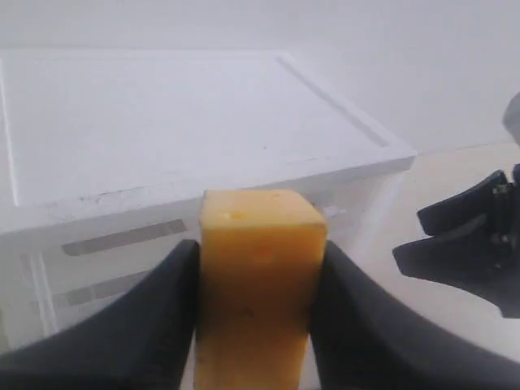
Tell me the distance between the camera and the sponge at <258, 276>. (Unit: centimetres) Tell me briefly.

Approximately 10.7 cm.

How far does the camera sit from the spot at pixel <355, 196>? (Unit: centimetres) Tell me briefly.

38.8 cm or so.

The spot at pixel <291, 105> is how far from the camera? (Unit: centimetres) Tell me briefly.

43.2 cm, roughly.

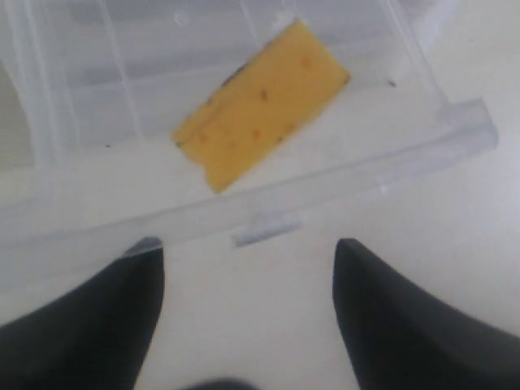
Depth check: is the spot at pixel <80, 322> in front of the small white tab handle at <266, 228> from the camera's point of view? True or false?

True

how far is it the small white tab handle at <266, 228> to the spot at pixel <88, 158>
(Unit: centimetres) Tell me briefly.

Around 15.6 cm.

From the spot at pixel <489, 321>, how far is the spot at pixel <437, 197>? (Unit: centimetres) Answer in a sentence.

It comes to 11.5 cm.

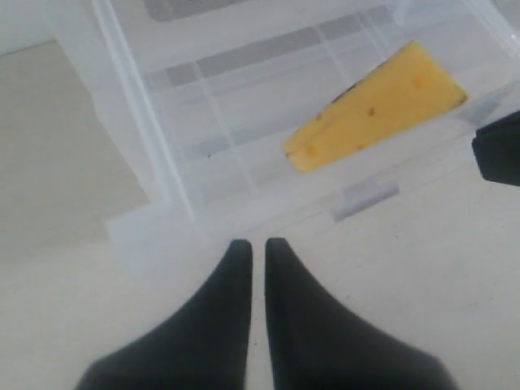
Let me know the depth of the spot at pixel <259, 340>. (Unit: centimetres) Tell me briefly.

Roughly 9.2 cm.

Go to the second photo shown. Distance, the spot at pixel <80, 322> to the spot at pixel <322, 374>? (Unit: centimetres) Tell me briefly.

About 26.3 cm apart.

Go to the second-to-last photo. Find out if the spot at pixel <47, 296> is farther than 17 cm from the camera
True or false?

True

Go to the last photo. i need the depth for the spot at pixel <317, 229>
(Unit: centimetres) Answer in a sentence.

I'd estimate 33.5 cm.

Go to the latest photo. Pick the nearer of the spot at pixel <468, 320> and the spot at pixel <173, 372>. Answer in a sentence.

It looks like the spot at pixel <173, 372> is nearer.

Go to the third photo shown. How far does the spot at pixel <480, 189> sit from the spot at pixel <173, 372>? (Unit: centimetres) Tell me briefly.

Straight line: 36.4 cm.

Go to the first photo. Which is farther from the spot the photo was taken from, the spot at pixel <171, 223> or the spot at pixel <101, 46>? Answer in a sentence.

That's the spot at pixel <101, 46>.

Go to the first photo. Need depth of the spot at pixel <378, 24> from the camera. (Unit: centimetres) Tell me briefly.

Maybe 57.9 cm.

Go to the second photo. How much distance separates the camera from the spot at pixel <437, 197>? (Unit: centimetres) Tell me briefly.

Depth: 38.6 cm.

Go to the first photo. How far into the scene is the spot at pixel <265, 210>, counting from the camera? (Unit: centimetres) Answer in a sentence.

I'd say 11.2 cm.

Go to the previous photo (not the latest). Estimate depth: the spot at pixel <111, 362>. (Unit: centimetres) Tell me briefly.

Looks like 7.8 cm.

